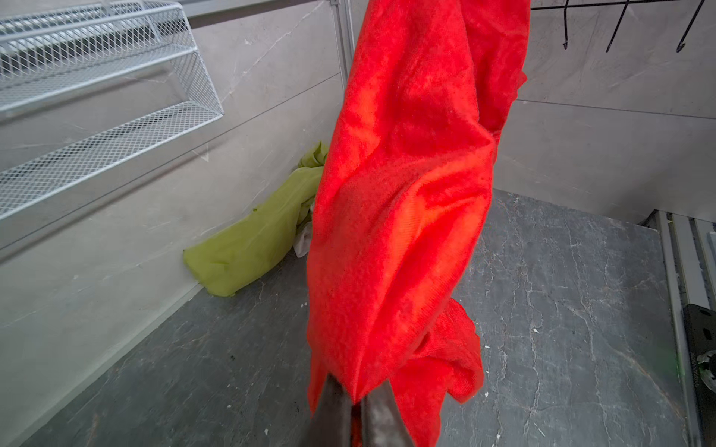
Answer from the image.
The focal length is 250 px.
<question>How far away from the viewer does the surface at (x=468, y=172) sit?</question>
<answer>approx. 9.2cm</answer>
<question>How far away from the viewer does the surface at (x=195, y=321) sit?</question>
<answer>approx. 46.6cm</answer>
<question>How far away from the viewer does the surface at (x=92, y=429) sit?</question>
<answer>approx. 36.2cm</answer>
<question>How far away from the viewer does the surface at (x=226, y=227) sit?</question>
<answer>approx. 58.3cm</answer>
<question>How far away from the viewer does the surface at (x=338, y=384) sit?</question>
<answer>approx. 7.1cm</answer>
